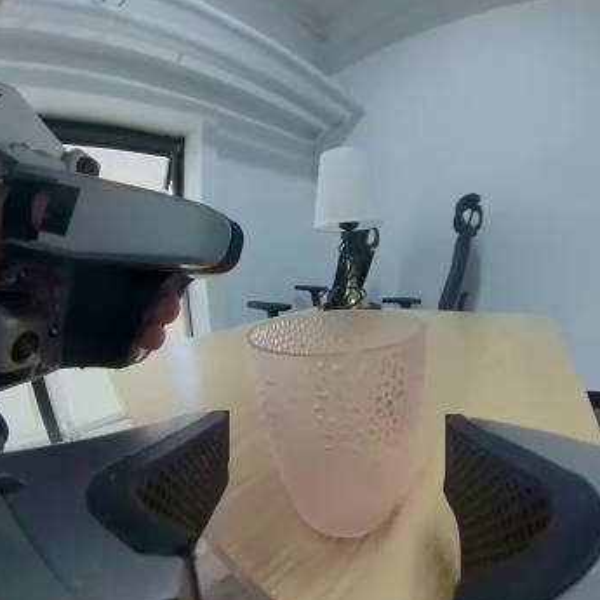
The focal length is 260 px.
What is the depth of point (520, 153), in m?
1.131
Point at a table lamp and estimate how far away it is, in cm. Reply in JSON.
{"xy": [346, 207], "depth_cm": 51.5}
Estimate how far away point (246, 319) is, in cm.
157.3
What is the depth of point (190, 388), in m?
0.273
